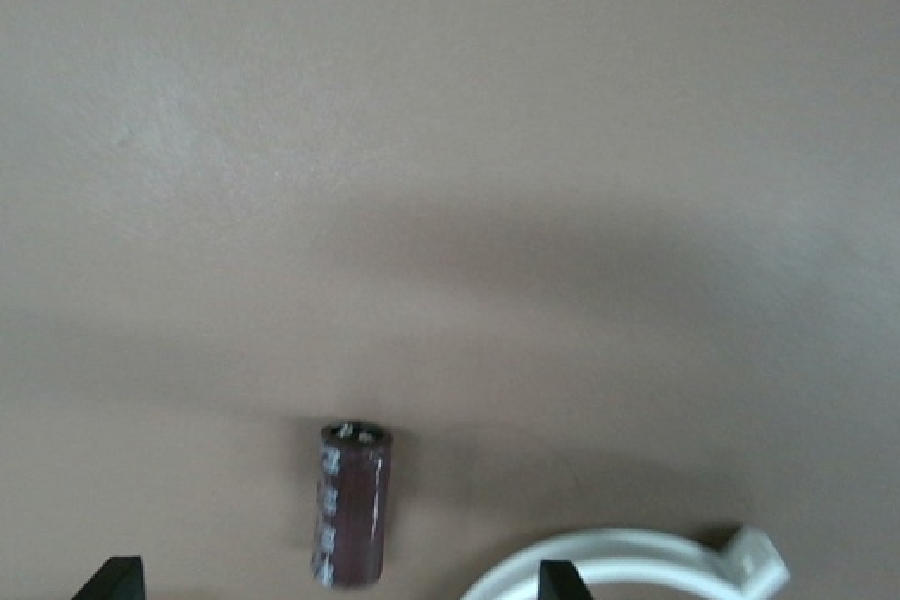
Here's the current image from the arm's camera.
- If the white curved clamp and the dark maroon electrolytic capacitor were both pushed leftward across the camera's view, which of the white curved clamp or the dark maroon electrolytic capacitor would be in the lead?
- The dark maroon electrolytic capacitor.
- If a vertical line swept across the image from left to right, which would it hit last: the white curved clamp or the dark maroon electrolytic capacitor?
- The white curved clamp.
